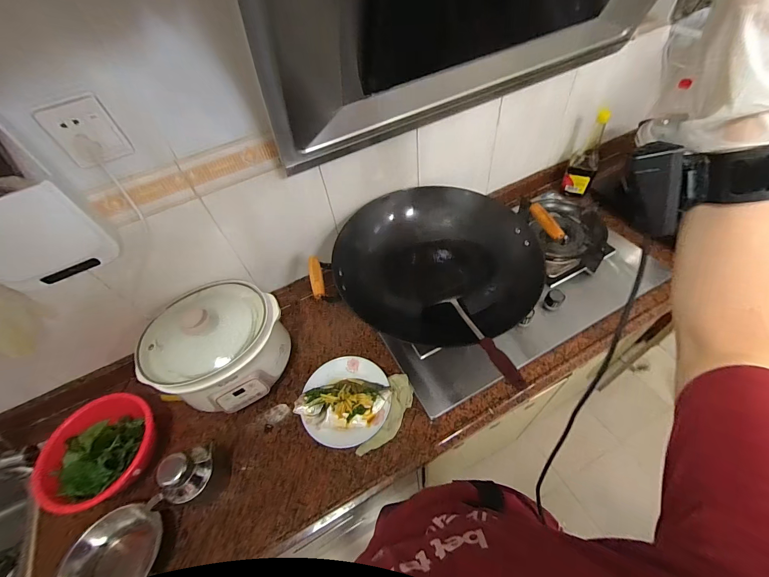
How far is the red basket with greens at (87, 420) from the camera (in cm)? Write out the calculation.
Edges: (34, 500), (152, 411)
Actual size ≈ 31.5 cm
Size in pixels = √((152 − 34)² + (500 − 411)²) = 148 px
Focal length ≈ 330 px
Distance = focal length × actual size / size in pixels = 330 × 31.5 / 148 = 70.2 cm
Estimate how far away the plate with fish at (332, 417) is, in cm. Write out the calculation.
Edges: (294, 411), (389, 411)
Actual size ≈ 21.4 cm
Size in pixels = 389 − 294 = 95 px
Distance = focal length × actual size / size in pixels = 330 × 21.4 / 95 = 74.3 cm
